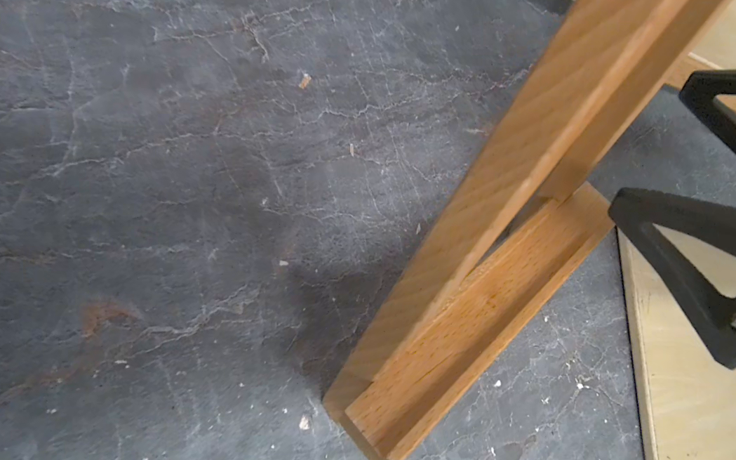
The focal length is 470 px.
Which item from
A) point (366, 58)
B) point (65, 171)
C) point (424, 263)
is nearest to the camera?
point (424, 263)

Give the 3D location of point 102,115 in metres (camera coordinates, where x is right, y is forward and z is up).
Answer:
(-0.104, 0.196, 0.041)

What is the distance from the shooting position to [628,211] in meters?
0.197

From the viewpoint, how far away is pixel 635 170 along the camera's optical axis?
366 millimetres

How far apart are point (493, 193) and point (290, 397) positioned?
0.136 m

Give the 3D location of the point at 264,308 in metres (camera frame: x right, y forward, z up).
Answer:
(-0.045, 0.207, -0.033)

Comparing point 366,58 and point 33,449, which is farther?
point 366,58

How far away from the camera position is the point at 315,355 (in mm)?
212

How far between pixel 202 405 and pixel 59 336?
0.055m

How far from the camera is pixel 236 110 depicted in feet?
0.733

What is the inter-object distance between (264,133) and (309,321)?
0.277ft

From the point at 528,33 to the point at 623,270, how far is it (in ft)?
0.564

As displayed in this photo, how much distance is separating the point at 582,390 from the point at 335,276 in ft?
0.588

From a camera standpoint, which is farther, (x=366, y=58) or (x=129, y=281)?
(x=366, y=58)

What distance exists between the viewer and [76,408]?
0.167 m

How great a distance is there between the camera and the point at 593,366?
0.296 metres

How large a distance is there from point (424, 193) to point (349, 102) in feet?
0.196

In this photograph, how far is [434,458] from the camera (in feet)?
0.743

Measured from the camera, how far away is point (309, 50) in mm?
249

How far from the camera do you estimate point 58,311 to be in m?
0.172

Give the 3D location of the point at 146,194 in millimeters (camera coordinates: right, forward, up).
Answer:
(-89, 196, 12)

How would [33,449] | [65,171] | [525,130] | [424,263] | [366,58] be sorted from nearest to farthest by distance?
1. [525,130]
2. [424,263]
3. [33,449]
4. [65,171]
5. [366,58]
